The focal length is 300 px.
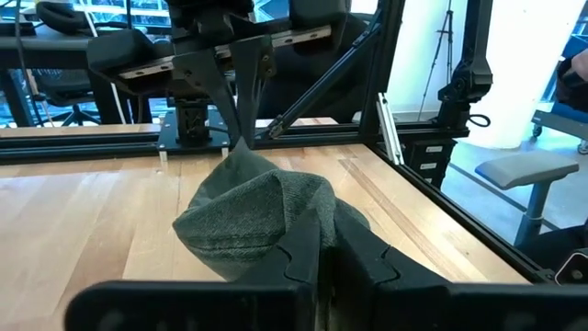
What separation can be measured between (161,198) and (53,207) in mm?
132

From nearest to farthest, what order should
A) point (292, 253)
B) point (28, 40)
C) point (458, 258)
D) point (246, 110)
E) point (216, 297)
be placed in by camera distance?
1. point (216, 297)
2. point (292, 253)
3. point (246, 110)
4. point (458, 258)
5. point (28, 40)

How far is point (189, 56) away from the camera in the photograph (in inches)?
8.53

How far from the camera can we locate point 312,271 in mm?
62

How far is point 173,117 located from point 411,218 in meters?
0.512

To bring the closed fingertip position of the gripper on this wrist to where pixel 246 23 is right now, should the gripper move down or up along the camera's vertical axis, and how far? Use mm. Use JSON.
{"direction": "up", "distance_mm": 126}

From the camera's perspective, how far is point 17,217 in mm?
365

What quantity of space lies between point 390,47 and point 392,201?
0.289m

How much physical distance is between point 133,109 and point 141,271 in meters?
0.667

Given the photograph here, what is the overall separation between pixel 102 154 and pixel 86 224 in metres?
0.196

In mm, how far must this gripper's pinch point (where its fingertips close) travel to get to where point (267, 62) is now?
165

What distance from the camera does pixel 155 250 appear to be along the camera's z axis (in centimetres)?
32.9

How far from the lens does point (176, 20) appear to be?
0.214 m

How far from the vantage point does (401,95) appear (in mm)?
2643

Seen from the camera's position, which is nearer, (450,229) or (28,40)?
(450,229)

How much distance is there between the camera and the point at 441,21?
2.360 meters

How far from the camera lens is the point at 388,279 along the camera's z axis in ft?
0.189

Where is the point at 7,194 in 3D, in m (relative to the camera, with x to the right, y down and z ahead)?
(-0.399, 0.036, 0.406)

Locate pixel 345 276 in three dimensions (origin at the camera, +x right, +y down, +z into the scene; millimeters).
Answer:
(13, 28, 77)

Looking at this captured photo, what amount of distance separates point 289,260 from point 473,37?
62.0 centimetres

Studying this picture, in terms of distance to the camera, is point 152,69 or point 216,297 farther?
point 152,69

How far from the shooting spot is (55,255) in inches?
12.35

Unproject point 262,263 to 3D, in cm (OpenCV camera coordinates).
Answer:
(-0.7, 2.1, 6.4)

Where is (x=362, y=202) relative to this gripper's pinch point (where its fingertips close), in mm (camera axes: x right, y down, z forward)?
(87, 31, 330)

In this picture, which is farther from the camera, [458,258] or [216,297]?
[458,258]

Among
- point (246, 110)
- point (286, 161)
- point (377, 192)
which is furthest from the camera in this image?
point (286, 161)

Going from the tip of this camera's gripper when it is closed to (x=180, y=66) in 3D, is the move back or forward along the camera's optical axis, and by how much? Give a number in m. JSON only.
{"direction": "forward", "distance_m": 0.111}
